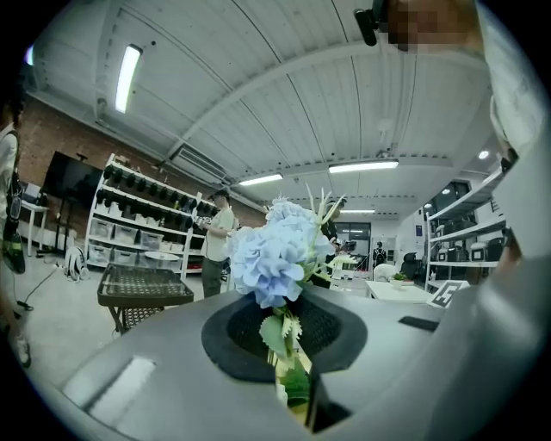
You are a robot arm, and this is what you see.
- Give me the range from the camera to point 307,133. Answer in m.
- approx. 1.904 metres
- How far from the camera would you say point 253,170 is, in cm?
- approx. 332.3 centimetres
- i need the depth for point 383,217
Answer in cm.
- approx. 428.9 centimetres
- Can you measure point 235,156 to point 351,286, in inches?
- approx. 199.3 inches
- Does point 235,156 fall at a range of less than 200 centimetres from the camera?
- no
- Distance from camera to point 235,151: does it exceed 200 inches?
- no
